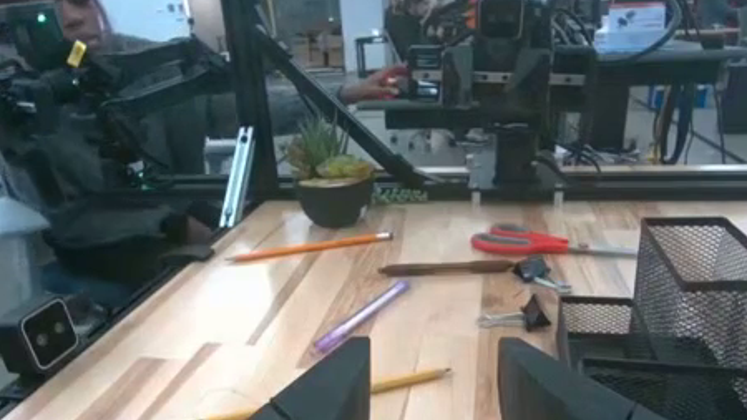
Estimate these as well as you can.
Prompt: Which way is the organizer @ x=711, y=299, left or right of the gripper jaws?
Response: right

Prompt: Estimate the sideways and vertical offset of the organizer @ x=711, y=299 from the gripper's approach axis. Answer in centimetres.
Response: right: 15.9 centimetres, down: 5.9 centimetres

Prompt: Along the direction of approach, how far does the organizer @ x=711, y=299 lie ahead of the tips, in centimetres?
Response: 16.0 centimetres

